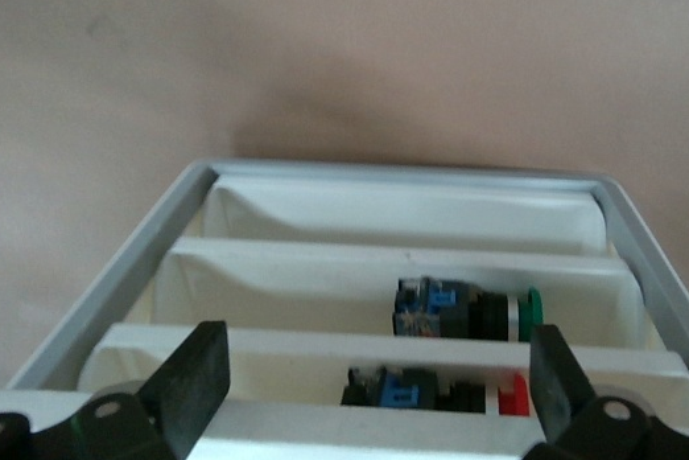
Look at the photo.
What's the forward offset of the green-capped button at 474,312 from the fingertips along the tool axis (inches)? 4.1 inches.
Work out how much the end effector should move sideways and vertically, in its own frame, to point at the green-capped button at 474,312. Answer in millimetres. Right 43 millimetres, then down 28 millimetres.
